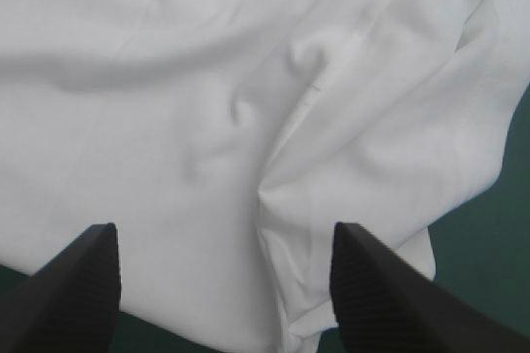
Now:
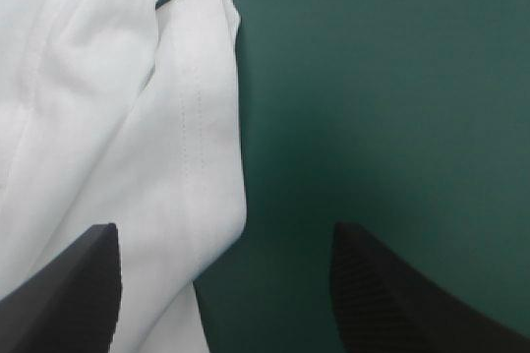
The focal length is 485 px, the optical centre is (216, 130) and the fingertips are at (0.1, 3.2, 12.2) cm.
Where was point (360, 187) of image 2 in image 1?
out of view
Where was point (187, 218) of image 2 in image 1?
[458, 159]
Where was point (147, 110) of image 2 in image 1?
[466, 62]
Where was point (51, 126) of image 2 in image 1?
[383, 53]
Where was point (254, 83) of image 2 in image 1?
out of view
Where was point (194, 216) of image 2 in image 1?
[463, 159]
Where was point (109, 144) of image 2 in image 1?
[426, 80]
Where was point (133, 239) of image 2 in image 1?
[413, 162]
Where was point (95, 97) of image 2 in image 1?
[432, 40]
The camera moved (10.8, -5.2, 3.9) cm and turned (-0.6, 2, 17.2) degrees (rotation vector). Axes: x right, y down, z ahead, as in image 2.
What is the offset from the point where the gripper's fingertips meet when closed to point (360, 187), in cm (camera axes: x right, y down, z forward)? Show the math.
In image 1: out of view, so can't triangulate
Depth ≈ 17.9 cm
Right of the camera = (x - centre x) × depth / focal length = (360 - 216) × 17.9 / 485 = 5.3 cm
Down from the camera = (y - centre y) × depth / focal length = (187 - 130) × 17.9 / 485 = 2.1 cm
From the fingertips = (right, down, depth) - fingertips = (5.3, 2.1, 17.9) - (0.1, 3.2, 12.2) = (5.2, -1.1, 5.7) cm
Is that point where the fingertips would close? no
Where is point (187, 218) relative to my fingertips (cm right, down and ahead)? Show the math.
In image 1: (458, 159)
Lens distortion: small
Without the rotation = (458, 159) rotated by (0.6, -2, -17.2) degrees = (435, 84)
Shift in x = 435 - 187 = 248 px
Pixels from centre = 435 - 216 = 219 px
Depth = (focal length × move right - pixels from centre × move ahead) / shift = (485 × 10.8 - 219 × 3.9) / 248 = (5238 - 854.1) / 248 = 4383.9 / 248 = 17.7 cm
Right of the camera = (x - centre x) × depth / focal length = (187 - 216) × 17.7 / 485 = -1.1 cm
Down from the camera = (y - centre y) × depth / focal length = (218 - 130) × 17.7 / 485 = 3.2 cm
From the fingertips = (right, down, depth) - fingertips = (-1.1, 3.2, 17.7) - (0.1, 3.2, 12.2) = (-1.2, 0.0, 5.5) cm
Is that point where the fingertips would close? no
